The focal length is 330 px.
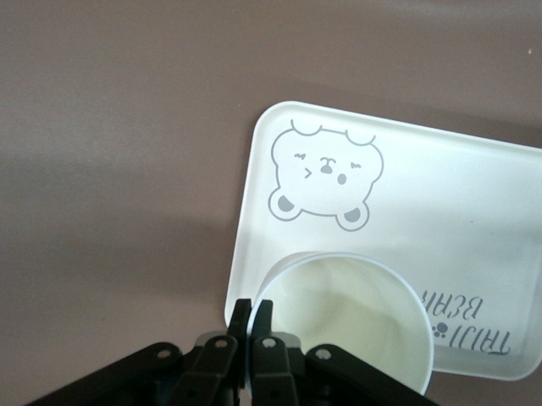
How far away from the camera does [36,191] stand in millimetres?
284

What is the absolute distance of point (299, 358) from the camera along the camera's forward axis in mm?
116

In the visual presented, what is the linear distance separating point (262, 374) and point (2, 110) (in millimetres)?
320

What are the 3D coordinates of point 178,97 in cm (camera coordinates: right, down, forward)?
(-8.3, -9.5, 28.6)

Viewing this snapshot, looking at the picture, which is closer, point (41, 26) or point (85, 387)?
point (85, 387)

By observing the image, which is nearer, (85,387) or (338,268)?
(85,387)

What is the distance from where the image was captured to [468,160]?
0.992ft

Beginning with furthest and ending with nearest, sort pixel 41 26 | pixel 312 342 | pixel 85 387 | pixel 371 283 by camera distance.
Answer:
1. pixel 41 26
2. pixel 312 342
3. pixel 371 283
4. pixel 85 387

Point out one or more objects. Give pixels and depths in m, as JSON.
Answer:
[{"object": "tray", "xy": [458, 204], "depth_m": 0.305}]

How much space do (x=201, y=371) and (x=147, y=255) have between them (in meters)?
0.217

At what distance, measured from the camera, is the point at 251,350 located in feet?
0.421

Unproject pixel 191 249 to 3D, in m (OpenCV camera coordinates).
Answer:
(-0.074, 0.039, 0.296)

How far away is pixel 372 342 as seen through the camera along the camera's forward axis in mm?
181

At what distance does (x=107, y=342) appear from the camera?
29.7cm

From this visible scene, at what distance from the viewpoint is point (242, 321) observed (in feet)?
0.450

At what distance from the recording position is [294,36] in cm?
28.9

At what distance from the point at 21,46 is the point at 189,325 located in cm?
28.0

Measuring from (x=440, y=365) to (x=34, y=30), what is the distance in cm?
47.3
